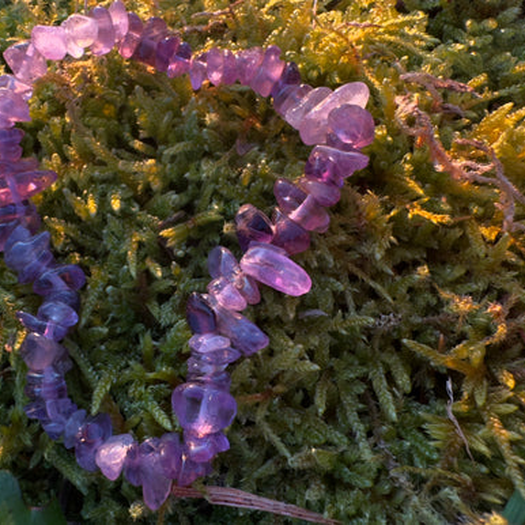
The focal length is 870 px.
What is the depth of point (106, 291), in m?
0.143
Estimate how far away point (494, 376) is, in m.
0.137
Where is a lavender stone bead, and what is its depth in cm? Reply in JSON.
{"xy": [275, 269], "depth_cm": 13.4}
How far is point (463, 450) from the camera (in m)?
0.133
